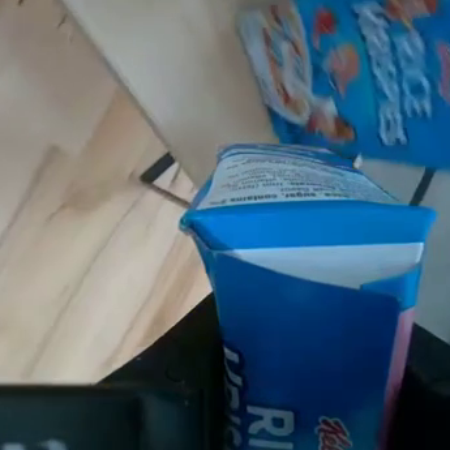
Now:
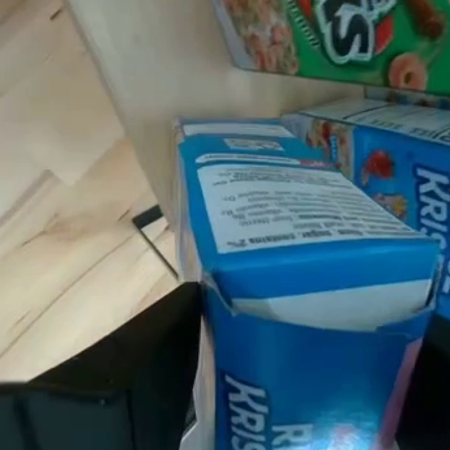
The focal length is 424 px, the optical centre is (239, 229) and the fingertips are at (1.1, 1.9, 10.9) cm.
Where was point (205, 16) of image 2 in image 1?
out of view
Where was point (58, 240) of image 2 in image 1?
[78, 210]
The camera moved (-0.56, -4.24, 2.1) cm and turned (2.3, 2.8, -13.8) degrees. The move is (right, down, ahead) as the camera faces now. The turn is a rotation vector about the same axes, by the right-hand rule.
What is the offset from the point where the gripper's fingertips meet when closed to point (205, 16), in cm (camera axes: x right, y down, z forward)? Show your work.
Match in image 1: out of view, so can't triangulate
Estimated depth ≈ 16.5 cm
Right of the camera = (x − centre x) × depth ÷ focal length = (205 − 239) × 16.5 ÷ 424 = -1.3 cm
Down from the camera = (y − centre y) × depth ÷ focal length = (16 − 229) × 16.5 ÷ 424 = -8.3 cm
From the fingertips = (right, down, depth) − fingertips = (-1.3, -8.3, 16.5) − (1.1, 1.9, 10.9) = (-2.4, -10.2, 5.6) cm
Would the fingertips close on that exact spot? no
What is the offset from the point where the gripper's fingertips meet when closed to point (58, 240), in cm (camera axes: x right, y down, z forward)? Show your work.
Match in image 1: (78, 210)
Lens distortion: small
Corrected for the turn = (78, 210) rotated by (-2.3, -2.8, 13.8) degrees = (62, 186)
Disparity in y = 186 − 240 = -54 px
Pixels from centre = 186 − 229 = -43 px
Depth = (focal length × move down − pixels from centre × move ahead) ÷ disparity = (424 × (-4.24) − (-43) × 2.1) ÷ (-54) = (-1797.76 − (-90.3)) ÷ (-54) = -1707.46 ÷ (-54) = 31.6 cm
Right of the camera ≈ -13.7 cm
Down from the camera ≈ 0.8 cm
From the fingertips = (right, down, depth) − fingertips = (-13.7, 0.8, 31.6) − (1.1, 1.9, 10.9) = (-14.8, -1.1, 20.7) cm
Would the fingertips close on that exact spot? no
